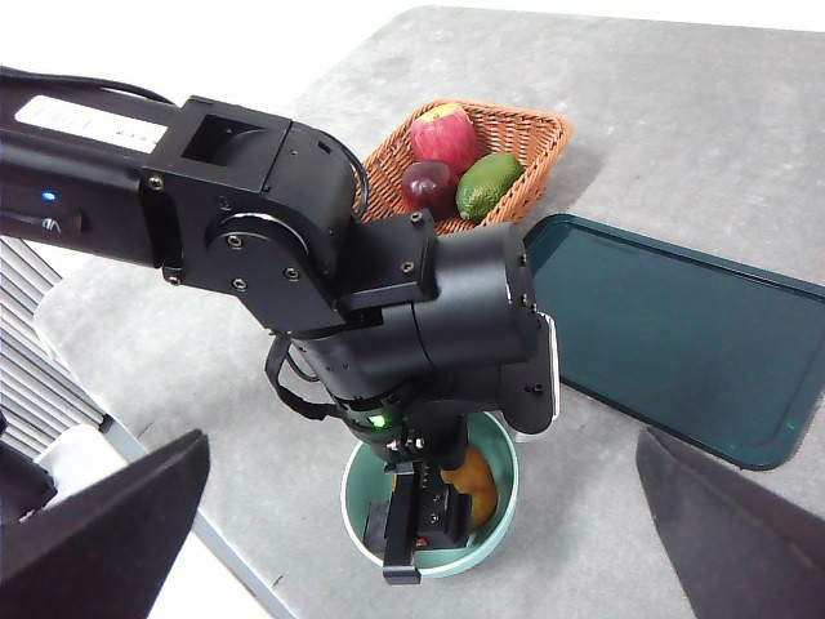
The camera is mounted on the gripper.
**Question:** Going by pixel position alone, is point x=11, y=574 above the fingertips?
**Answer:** No.

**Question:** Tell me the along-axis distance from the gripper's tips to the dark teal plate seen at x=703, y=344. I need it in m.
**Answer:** I'd say 0.298 m.

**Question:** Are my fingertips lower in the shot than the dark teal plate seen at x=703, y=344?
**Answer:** Yes.

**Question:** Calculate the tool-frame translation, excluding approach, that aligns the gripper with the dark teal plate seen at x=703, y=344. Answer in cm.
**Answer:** Shift 21.2 cm to the right and 11.4 cm down.

